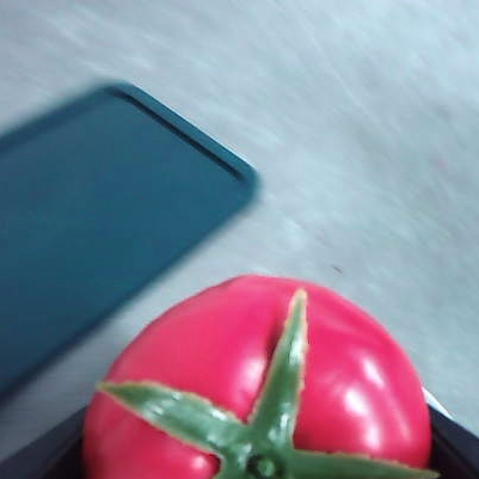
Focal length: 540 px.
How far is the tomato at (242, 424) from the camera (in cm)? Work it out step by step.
True size ~ 6.7 cm
Edges: (85, 424), (429, 424)
Apparent size = 429 - 85 = 344 px
Distance = focal length * true size / apparent size = 540 * 6.7 / 344 = 10.5 cm
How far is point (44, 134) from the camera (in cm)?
39.1
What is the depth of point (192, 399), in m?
0.099
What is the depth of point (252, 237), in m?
0.372
